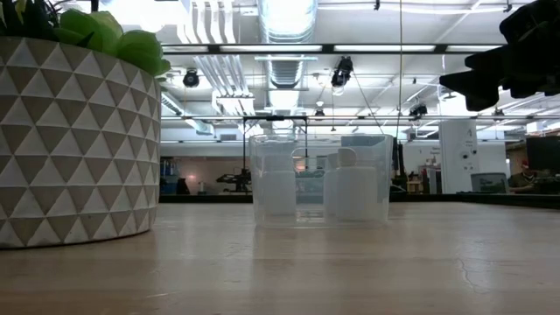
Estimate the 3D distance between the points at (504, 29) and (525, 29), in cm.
3.0
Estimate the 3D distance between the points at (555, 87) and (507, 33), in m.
0.095
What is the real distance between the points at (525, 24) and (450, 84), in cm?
10.9
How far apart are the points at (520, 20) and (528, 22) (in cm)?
1.1
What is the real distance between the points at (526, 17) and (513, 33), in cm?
2.7
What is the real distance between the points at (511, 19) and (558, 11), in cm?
5.3
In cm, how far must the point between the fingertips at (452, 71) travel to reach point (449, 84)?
2.9
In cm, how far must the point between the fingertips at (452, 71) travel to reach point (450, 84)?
2.9
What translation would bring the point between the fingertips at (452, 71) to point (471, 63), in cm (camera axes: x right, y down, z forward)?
0.3, 0.0, -3.1
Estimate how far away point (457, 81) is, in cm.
39.2
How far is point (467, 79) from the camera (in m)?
0.395
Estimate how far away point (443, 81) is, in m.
0.391
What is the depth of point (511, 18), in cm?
37.7
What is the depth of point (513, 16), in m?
0.373
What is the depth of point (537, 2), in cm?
35.0
